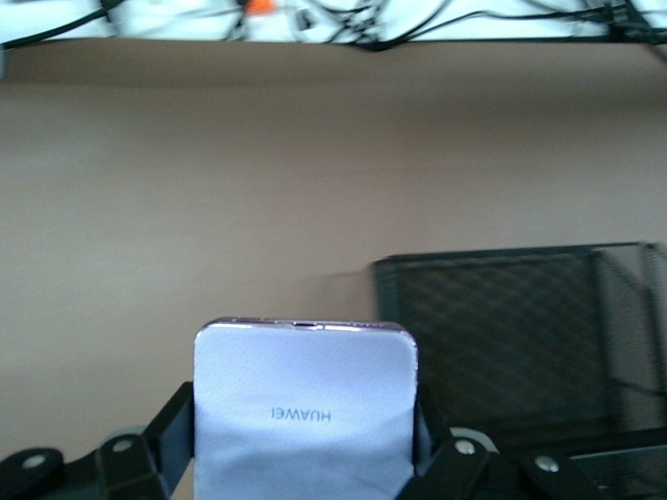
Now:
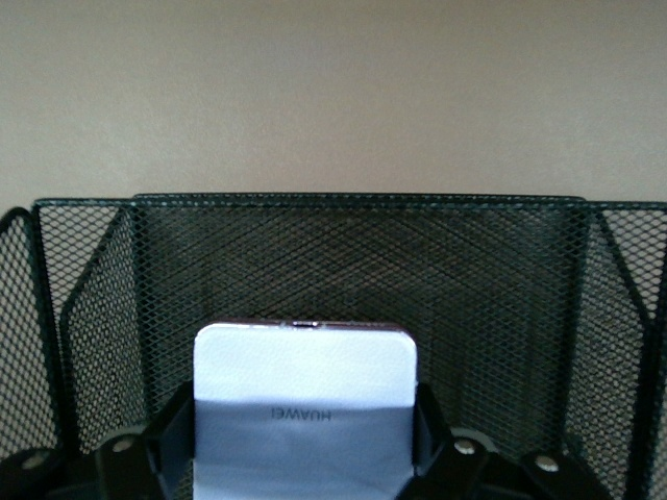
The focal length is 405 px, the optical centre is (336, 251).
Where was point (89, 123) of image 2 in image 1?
[345, 224]
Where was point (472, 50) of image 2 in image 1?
[533, 184]
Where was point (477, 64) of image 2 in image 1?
[536, 190]
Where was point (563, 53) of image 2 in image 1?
[571, 184]
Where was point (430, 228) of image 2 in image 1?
[527, 269]
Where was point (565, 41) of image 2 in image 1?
[571, 179]
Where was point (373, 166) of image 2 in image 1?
[495, 240]
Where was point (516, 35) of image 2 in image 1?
[550, 177]
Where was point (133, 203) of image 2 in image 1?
[380, 265]
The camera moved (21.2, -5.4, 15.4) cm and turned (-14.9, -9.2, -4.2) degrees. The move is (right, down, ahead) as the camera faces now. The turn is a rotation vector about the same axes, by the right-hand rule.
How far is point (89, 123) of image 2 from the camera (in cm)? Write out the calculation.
Match in image 1: (345, 224)
Lens distortion: small
Without the rotation = (345, 224) rotated by (14.9, 9.2, 4.2) degrees = (420, 115)
Shift in x = 420 - 89 = 331 px
Pixels from centre = 420 - 336 = 84 px
Depth = (focal length * move right - pixels from centre * move ahead) / shift = (405 * 21.2 - 84 * 15.4) / 331 = (8586 - 1293.6) / 331 = 7292.4 / 331 = 22.0 cm
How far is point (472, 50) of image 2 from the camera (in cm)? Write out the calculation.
Match in image 1: (533, 184)
Lens distortion: small
Without the rotation = (533, 184) rotated by (14.9, 9.2, 4.2) degrees = (652, 75)
Shift in x = 652 - 472 = 180 px
Pixels from centre = 652 - 336 = 316 px
Depth = (focal length * move right - pixels from centre * move ahead) / shift = (405 * 21.2 - 316 * 15.4) / 180 = (8586 - 4866.4) / 180 = 3719.6 / 180 = 20.7 cm
